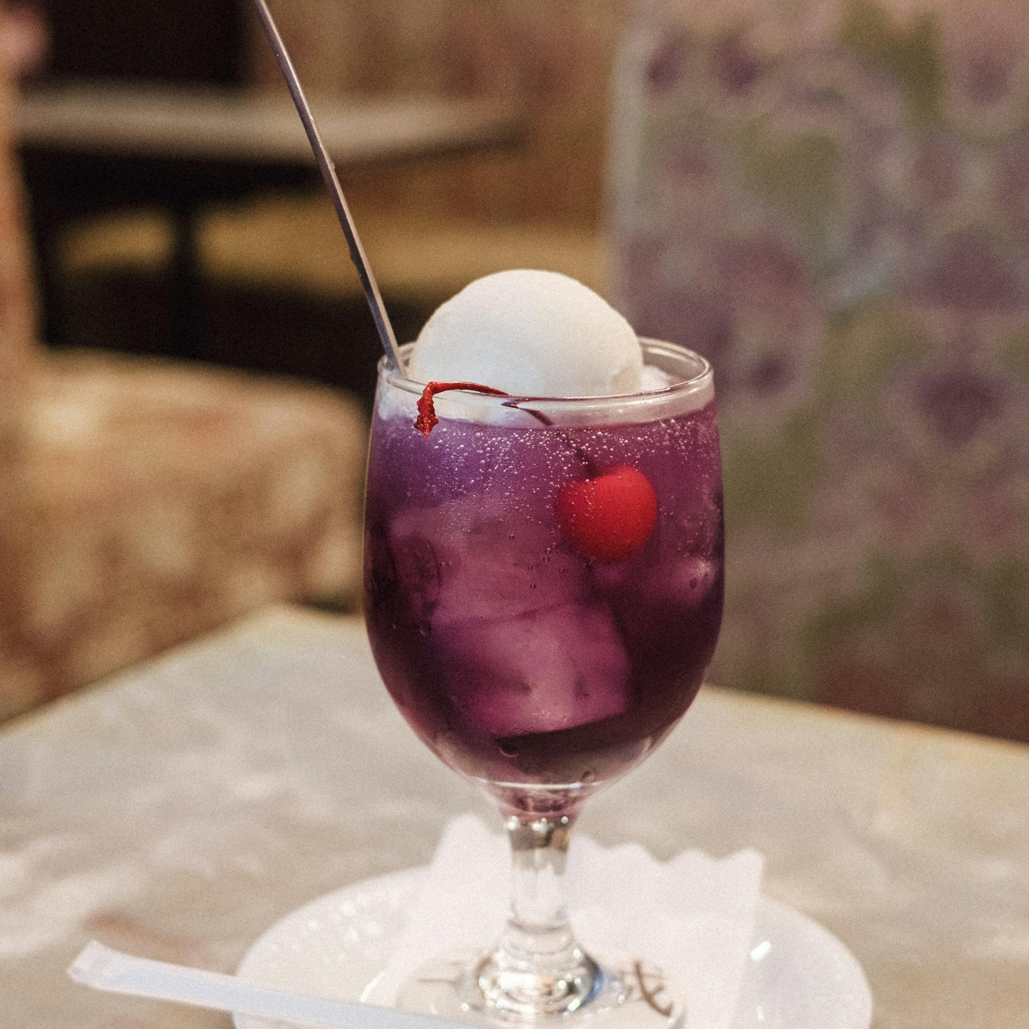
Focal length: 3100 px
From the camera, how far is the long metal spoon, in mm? About 697 millimetres.
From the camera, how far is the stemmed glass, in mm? About 698 millimetres.
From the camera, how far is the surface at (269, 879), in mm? About 802 millimetres.
